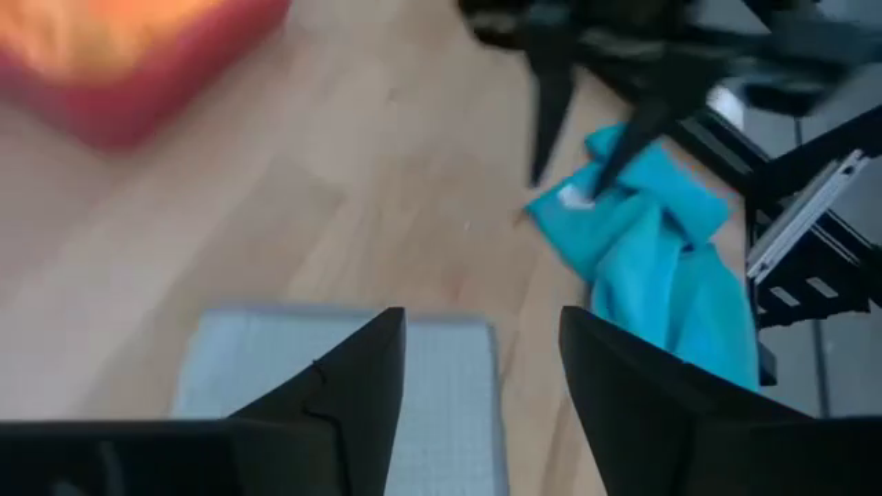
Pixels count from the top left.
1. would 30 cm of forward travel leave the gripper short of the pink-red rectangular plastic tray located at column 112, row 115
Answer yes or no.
no
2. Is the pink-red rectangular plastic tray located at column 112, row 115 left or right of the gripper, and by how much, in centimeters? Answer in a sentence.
In the left-right direction, the pink-red rectangular plastic tray located at column 112, row 115 is displaced from the claw by 16 cm to the left.
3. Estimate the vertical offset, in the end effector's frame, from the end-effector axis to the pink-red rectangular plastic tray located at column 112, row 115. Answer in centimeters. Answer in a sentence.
For the arm to point straight at the pink-red rectangular plastic tray located at column 112, row 115, its up/down shift in gripper coordinates is 5 cm up.
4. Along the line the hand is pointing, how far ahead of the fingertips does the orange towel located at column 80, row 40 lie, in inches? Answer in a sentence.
Only counting the approach direction, the orange towel located at column 80, row 40 is forward of the fingertip plane by 4 in.
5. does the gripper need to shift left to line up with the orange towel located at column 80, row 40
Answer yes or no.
yes
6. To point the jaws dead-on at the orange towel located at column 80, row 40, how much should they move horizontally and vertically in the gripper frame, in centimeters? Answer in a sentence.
The in-plane displacement from the gripper axis to the orange towel located at column 80, row 40 amounts to 15 cm to the left and 7 cm up.
